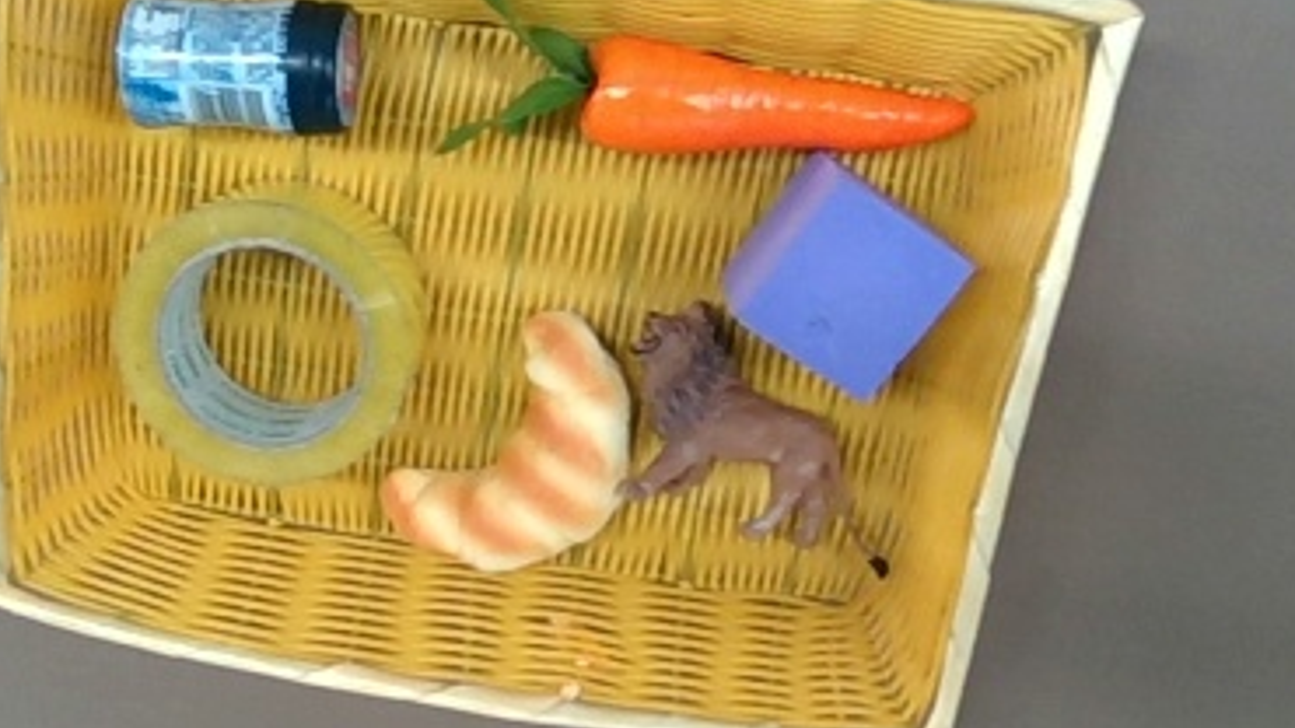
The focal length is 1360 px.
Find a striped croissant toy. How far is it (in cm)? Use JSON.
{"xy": [544, 495], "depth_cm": 53.4}
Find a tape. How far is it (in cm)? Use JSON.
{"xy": [232, 432], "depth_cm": 52.3}
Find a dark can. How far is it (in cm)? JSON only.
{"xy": [271, 64], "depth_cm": 47.2}
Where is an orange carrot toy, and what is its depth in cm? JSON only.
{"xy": [663, 99], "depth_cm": 48.3}
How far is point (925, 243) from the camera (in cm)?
46.8
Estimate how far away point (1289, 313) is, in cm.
52.7
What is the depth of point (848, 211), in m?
0.468
